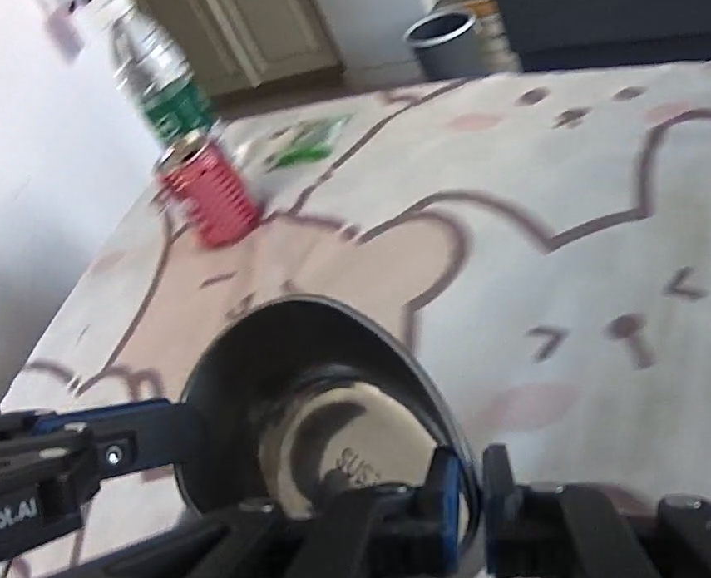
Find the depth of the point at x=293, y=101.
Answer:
254.8 cm.
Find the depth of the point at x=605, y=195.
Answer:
39.6 cm.
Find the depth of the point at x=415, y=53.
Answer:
196.0 cm.
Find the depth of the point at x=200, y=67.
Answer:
274.1 cm.
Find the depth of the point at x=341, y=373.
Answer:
19.7 cm.
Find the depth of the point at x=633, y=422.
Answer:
28.3 cm.
